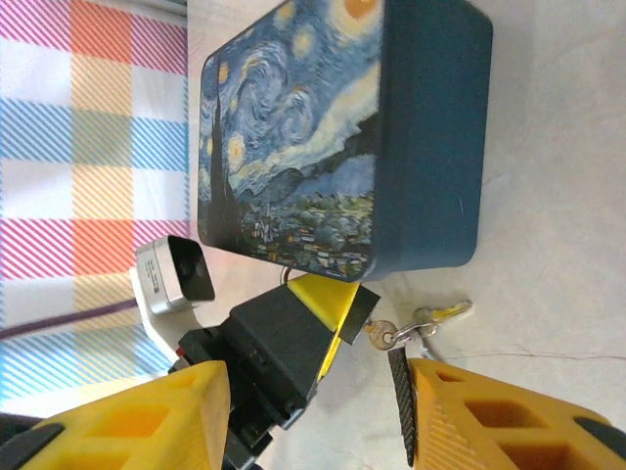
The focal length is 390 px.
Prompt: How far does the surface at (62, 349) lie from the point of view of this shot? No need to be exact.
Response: It's 23 inches away.

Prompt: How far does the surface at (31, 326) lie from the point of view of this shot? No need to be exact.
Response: It's 22 inches away.

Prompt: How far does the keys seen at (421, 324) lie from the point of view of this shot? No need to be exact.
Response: It's 9 inches away.

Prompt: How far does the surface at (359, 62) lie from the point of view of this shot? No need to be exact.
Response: It's 6 inches away.

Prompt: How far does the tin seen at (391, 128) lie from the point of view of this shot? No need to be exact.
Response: It's 6 inches away.

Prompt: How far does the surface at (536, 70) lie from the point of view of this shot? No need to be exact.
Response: It's 6 inches away.

